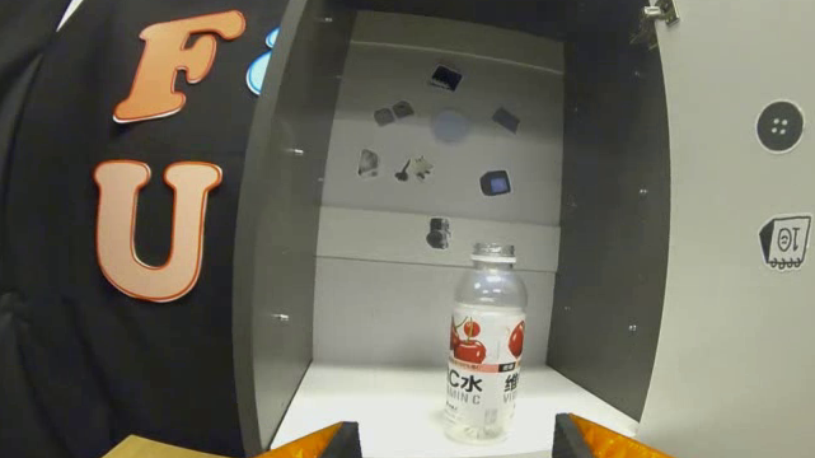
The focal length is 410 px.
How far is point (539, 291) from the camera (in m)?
0.63
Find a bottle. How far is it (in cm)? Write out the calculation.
Pixel: (483, 345)
Edge pixels: (450, 340), (524, 347)
Size in the image = √((524 - 450)² + (347 - 340)²) = 74 px
True size ≈ 6.4 cm
Depth = focal length · true size / size in the image = 410 · 6.4 / 74 = 35.5 cm
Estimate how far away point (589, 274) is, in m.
0.53
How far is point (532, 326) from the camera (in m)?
0.63
